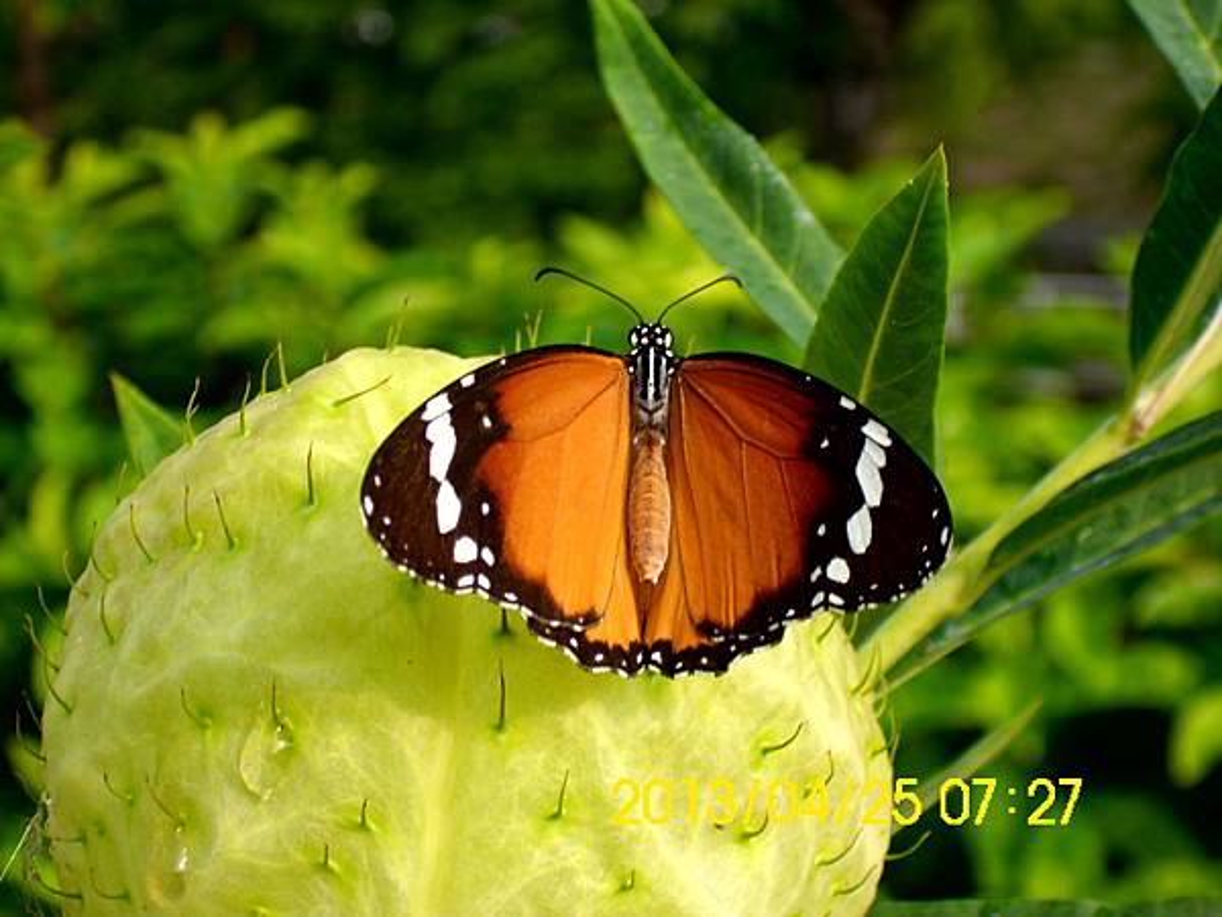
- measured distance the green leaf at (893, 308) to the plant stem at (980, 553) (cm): 3.6
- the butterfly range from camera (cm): 27.5
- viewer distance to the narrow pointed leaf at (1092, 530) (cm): 31.7
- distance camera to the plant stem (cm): 31.8
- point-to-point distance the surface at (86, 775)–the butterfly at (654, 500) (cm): 7.2
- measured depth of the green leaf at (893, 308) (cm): 30.6
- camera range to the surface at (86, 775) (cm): 27.3
